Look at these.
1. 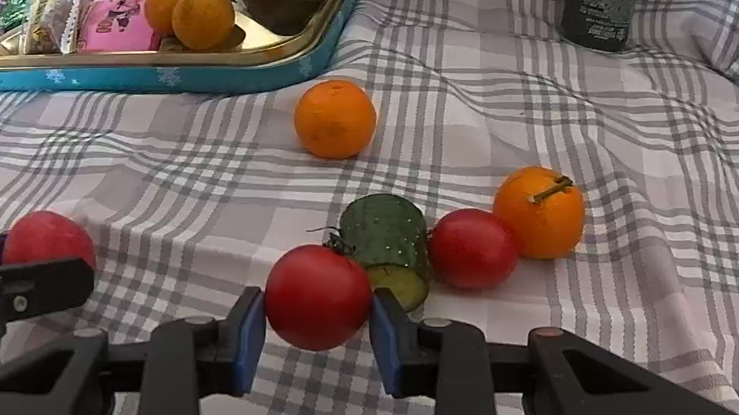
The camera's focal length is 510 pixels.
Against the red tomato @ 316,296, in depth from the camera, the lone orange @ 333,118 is farther.
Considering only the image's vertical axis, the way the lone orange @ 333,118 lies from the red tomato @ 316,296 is up.
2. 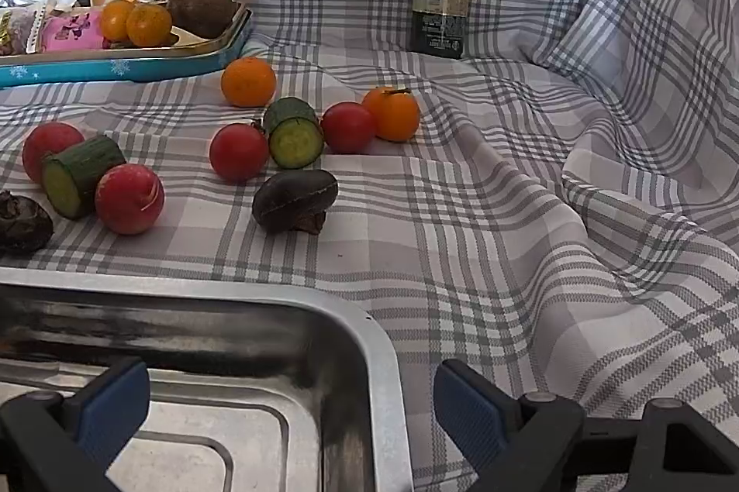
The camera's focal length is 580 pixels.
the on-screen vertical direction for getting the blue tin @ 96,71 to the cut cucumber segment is down
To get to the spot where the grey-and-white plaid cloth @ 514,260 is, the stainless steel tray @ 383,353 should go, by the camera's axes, 3.1 inches right, 1.2 inches up and 2.6 inches forward.
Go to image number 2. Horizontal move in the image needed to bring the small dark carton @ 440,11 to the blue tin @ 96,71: left.
